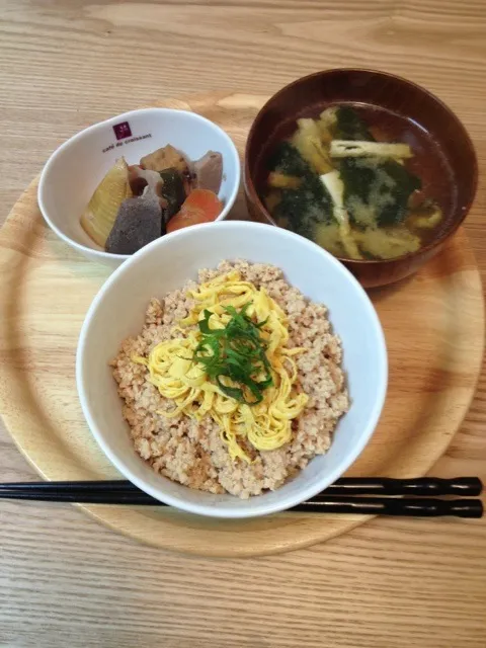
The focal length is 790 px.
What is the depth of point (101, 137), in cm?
43.4
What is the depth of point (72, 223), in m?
0.428
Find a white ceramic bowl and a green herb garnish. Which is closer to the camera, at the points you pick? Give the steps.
White ceramic bowl: at (170, 276), depth ≈ 37.9 cm
Green herb garnish: at (235, 355), depth ≈ 34.2 cm
Comparison: 34.2 < 37.9
Closer to the camera: green herb garnish
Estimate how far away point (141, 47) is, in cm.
51.1
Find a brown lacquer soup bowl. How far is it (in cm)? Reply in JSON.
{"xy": [394, 126], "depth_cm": 43.2}
